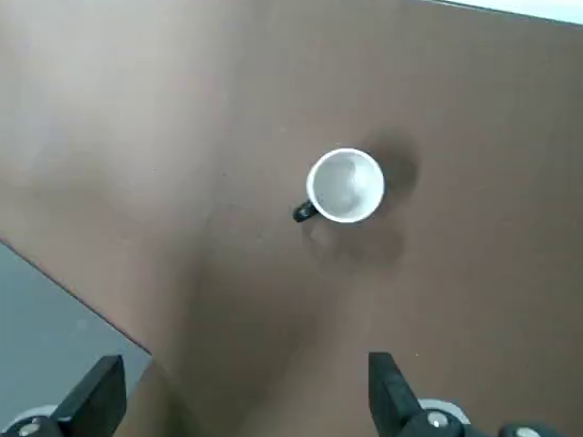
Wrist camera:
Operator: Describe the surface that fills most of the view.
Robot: A smooth, brown surface
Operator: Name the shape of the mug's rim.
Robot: Round
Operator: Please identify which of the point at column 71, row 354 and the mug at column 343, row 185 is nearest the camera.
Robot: The point at column 71, row 354.
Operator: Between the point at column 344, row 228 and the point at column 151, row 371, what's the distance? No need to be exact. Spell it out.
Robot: Fourteen inches.
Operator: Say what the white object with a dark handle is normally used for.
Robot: Holding drinks
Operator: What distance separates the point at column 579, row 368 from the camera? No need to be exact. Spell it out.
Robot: Twenty-six inches.
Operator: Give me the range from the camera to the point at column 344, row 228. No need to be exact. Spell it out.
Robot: Twenty-five inches.
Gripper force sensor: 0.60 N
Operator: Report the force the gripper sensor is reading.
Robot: The gripper force sensor reads 0.60 N.
